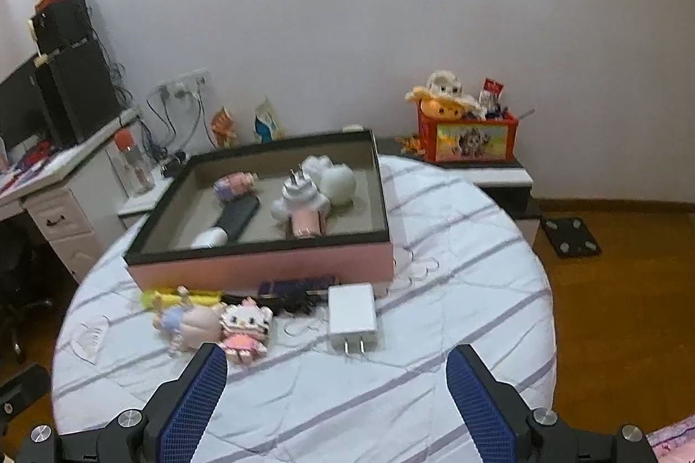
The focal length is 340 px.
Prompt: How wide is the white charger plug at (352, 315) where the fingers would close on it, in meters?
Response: 0.040 meters or so.

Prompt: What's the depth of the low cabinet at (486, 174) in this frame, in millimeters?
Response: 1015 millimeters, roughly.

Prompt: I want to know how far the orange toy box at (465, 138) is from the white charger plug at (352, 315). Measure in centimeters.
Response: I'd say 96.5 centimeters.

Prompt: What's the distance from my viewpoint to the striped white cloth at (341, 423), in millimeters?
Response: I'd say 227 millimeters.

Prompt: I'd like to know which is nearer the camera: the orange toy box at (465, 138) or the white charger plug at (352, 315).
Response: The white charger plug is closer to the camera.

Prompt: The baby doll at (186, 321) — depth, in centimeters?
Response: About 28.0 centimeters.

